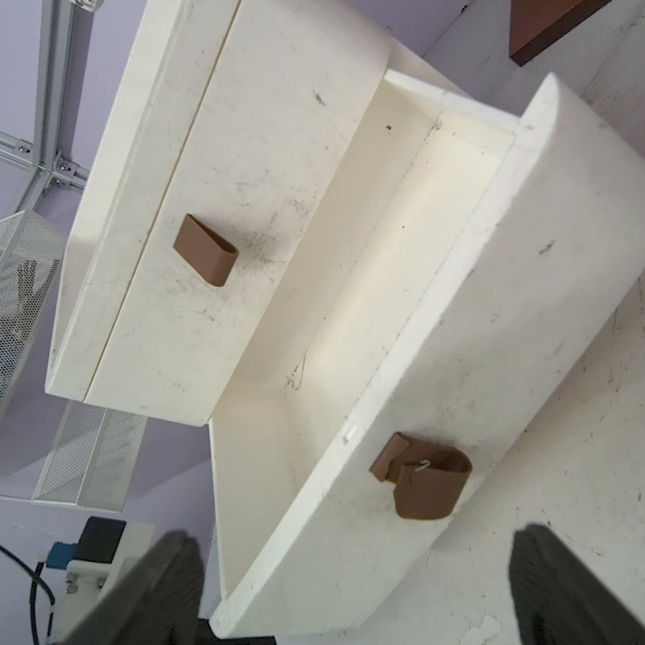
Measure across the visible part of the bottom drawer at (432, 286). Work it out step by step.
Real size ≈ 25.2 cm
Endpoints: (222, 584), (570, 92)
Apparent size = √((570 - 222)² + (584 - 92)²) = 603 px
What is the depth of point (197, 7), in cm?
20.4
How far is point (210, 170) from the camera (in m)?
0.235
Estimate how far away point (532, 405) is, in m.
0.192
